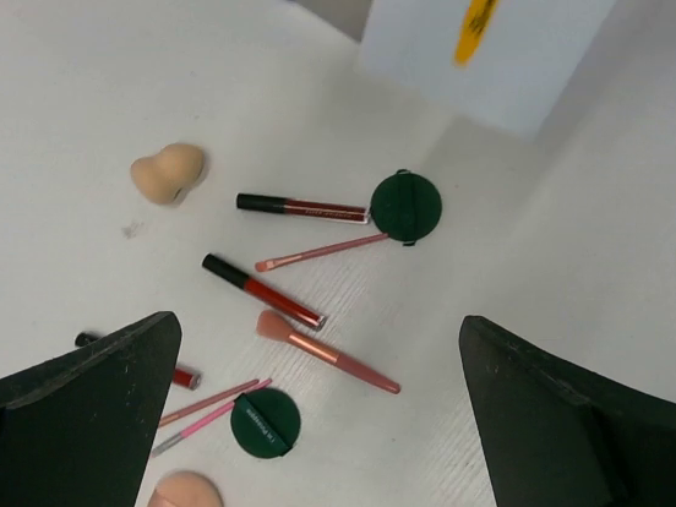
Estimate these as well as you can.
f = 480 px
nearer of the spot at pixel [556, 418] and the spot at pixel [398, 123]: the spot at pixel [556, 418]
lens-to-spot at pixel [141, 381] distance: 12.1 cm
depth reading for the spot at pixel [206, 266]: 36.6 cm
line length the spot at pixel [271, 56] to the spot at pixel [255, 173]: 9.8 cm
